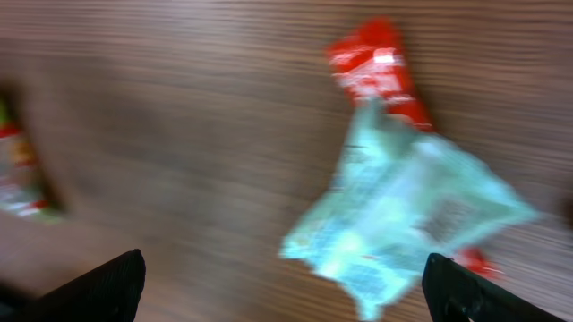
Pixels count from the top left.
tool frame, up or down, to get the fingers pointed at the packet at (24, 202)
down
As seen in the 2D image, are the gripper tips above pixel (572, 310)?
yes
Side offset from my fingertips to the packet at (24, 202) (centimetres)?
25.1 cm to the left
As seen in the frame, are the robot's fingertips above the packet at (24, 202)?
no
